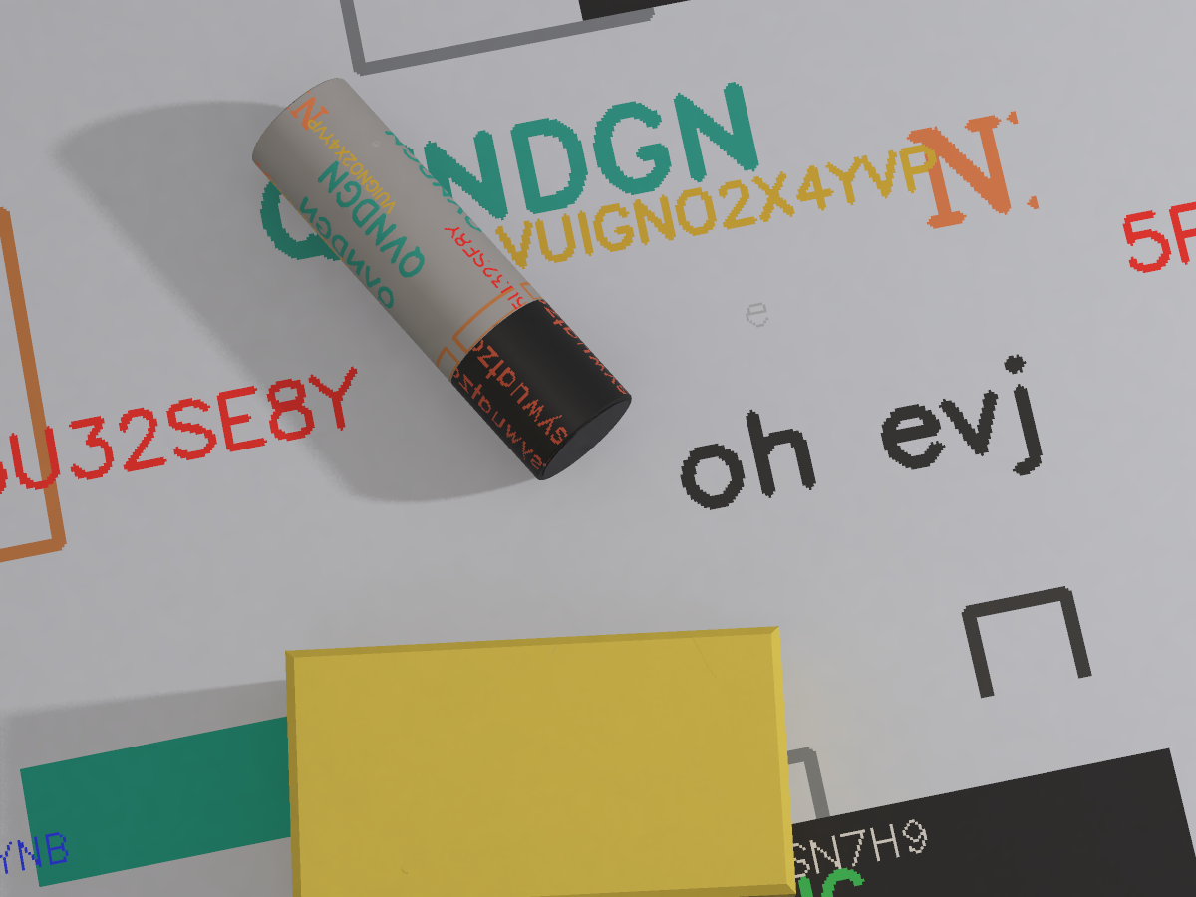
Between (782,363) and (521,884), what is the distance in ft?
0.301

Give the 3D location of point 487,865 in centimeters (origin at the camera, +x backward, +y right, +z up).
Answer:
(-51.3, -1.5, -5.7)

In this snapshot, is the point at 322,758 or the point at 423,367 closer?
the point at 322,758

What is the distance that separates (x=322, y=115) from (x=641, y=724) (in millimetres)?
102

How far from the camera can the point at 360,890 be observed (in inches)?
20.16

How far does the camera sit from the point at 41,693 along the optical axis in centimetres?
54.2

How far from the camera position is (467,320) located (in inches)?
21.12

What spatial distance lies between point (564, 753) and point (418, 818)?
0.073ft

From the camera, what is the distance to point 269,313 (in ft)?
1.822

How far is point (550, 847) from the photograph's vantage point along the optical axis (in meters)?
0.514

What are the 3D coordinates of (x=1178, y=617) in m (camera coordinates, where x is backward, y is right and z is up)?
(-0.544, 0.085, -0.025)

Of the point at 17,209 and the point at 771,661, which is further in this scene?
the point at 17,209

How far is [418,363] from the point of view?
1.816 feet

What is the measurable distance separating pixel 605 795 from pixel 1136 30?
147mm

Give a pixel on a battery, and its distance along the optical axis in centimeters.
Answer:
[441,278], 53.8 centimeters

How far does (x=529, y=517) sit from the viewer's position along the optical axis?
0.548 metres

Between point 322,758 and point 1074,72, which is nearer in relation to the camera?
point 322,758

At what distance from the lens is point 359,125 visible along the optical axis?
0.545 m
